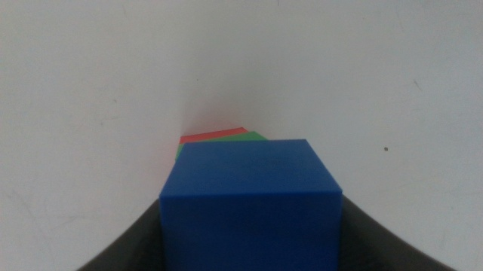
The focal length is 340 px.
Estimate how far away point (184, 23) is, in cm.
26.3
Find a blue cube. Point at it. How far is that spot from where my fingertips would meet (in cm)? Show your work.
Where the fingertips would meet: pixel (252, 224), depth ≈ 11.9 cm
Blue cube: pixel (250, 196), depth ≈ 10.3 cm
Forward = object depth - fingertip depth = 10.3 - 11.9 = -1.6 cm
Right of the fingertips ≈ -0.1 cm
Down from the fingertips ≈ -1.2 cm
Distance = √(forward² + right² + down²) = √((-1.6)² + (-0.1)² + (-1.2)²) = 2.0 cm
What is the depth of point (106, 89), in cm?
25.7
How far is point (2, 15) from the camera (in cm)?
24.2
